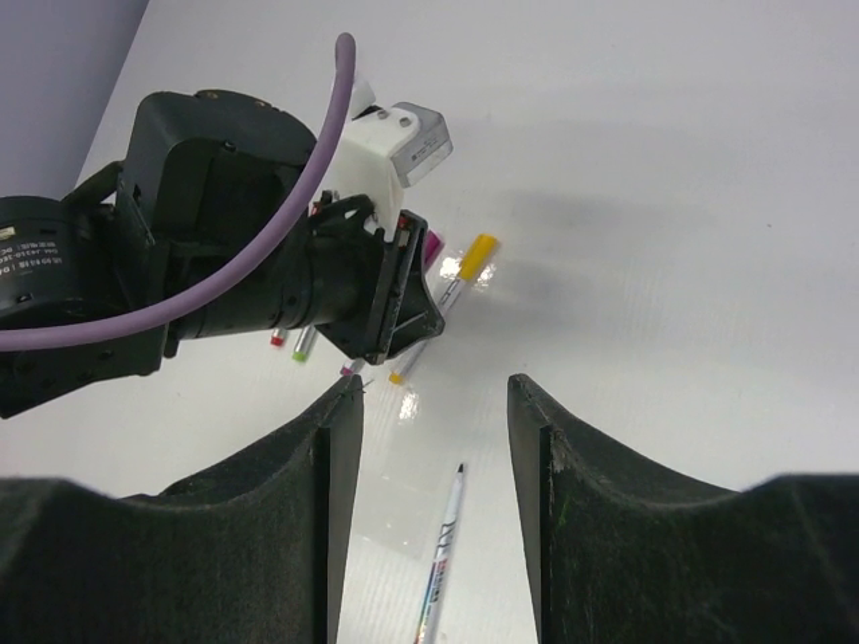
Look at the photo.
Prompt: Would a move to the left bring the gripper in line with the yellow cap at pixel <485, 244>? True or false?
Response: false

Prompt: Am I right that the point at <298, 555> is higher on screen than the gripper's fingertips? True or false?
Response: false

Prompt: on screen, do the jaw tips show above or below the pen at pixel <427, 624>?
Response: above

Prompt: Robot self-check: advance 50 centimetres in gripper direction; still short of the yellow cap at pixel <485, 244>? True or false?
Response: false

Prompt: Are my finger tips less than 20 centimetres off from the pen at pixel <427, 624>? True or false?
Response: false

